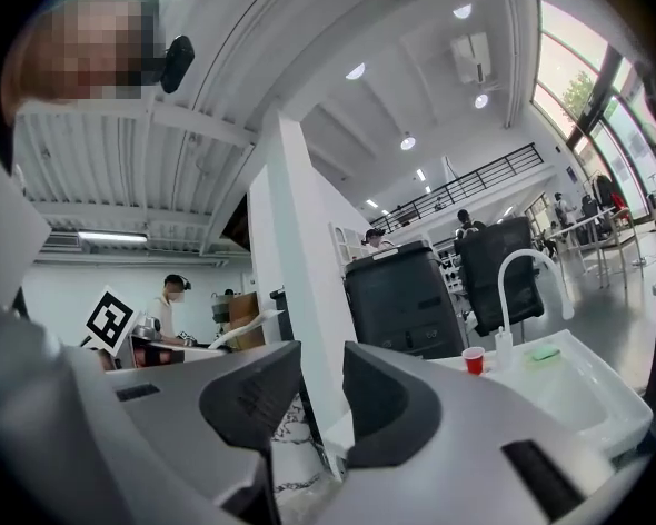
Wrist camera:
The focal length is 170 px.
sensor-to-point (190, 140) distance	1175 mm
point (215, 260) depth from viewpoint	3421 mm
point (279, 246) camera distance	900 mm
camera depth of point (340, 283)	898 mm
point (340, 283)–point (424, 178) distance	6540 mm
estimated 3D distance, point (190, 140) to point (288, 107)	1083 mm
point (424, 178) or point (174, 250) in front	point (174, 250)
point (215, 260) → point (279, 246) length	3429 mm
